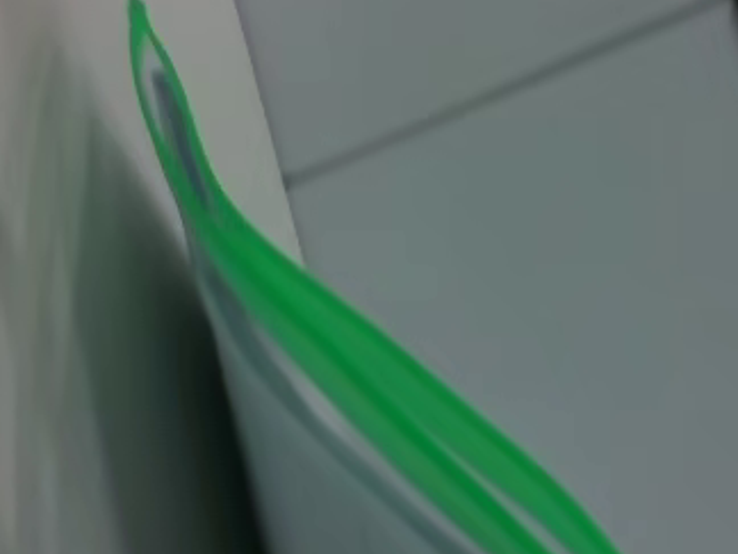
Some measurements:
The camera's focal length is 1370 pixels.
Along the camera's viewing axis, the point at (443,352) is 53 cm out.
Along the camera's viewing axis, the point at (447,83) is 54 cm out.
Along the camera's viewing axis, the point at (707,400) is 49 cm out.
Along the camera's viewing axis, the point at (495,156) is 53 cm out.
